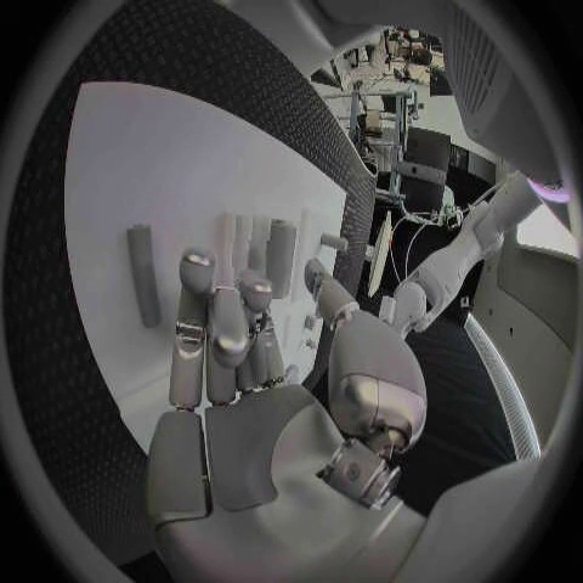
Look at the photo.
Query: Say the depth of the peg at (282,258).
Result: About 15.0 cm
Query: Estimate depth: the grey bar at (145,275).
Result: About 7.2 cm
Query: What is the distance between the camera and the spot at pixel (349,282)?
Result: About 52.1 cm
Query: Which object, the spot at pixel (305,208) or the spot at pixel (171,238), has more distance to the camera?
Result: The spot at pixel (305,208)
Query: Does the camera see the spot at pixel (388,167) at a greater distance than the spot at pixel (241,111)? (Y/N)
Result: Y
Query: Let me check the distance from the peg at (282,258) to the spot at pixel (388,167).
Result: About 196.7 cm
